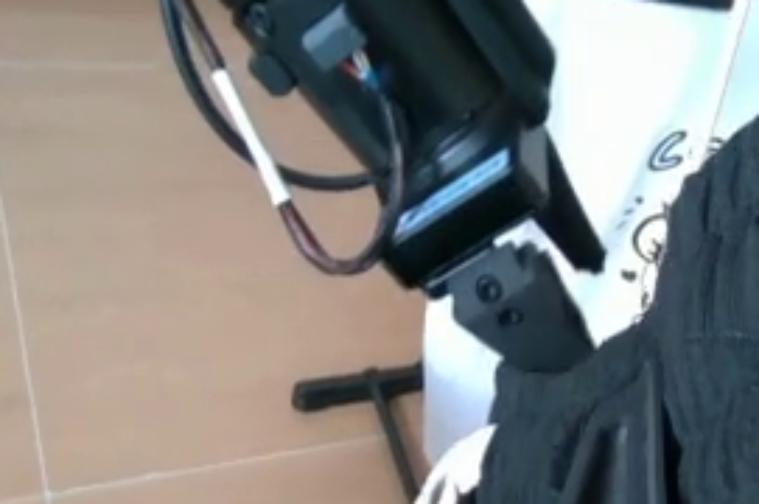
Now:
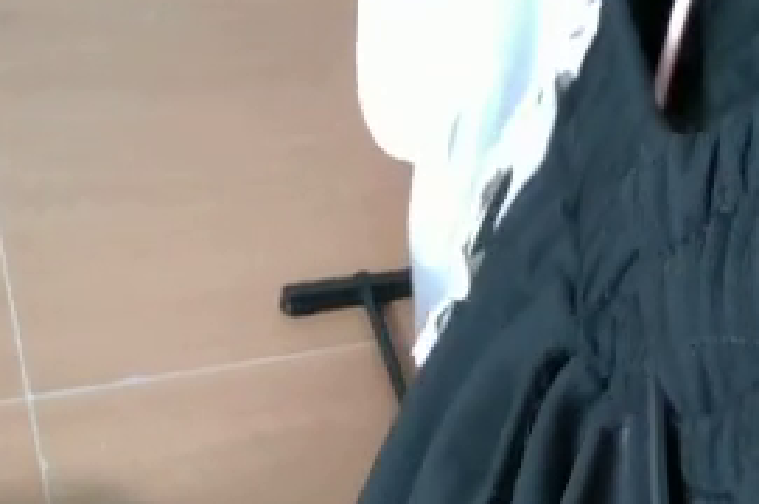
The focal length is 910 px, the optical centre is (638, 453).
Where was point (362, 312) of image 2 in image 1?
[371, 407]
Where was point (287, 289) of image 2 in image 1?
[298, 386]
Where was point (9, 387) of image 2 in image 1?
[28, 485]
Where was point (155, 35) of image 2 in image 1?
[176, 145]
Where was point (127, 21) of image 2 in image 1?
[150, 132]
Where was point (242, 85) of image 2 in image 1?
[258, 191]
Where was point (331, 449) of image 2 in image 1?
out of view
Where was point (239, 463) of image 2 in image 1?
out of view
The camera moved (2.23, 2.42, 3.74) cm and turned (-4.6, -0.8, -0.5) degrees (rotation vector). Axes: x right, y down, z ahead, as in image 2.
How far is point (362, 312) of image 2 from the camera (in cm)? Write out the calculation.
In image 1: (371, 407)
Lens distortion: small
With the camera's turn undone = (371, 407) rotated by (4.6, 0.8, 0.5) degrees = (384, 331)
Parallax in x = 384 - 362 = 22 px
Pixels from centre = 384 - 638 = -254 px
Depth = (focal length * move right - pixels from centre * move ahead) / parallax = (910 * 2.23 - (-254) * 3.74) / 22 = (2029.3 - (-949.96)) / 22 = 2979.26 / 22 = 135.4 cm
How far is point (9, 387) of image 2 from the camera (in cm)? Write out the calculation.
In image 1: (28, 485)
Lens distortion: small
With the camera's turn undone = (28, 485) rotated by (4.6, 0.8, 0.5) degrees = (46, 407)
Parallax in x = 46 - 9 = 37 px
Pixels from centre = 46 - 638 = -592 px
Depth = (focal length * move right - pixels from centre * move ahead) / parallax = (910 * 2.23 - (-592) * 3.74) / 37 = (2029.3 - (-2214.08)) / 37 = 4243.38 / 37 = 114.7 cm
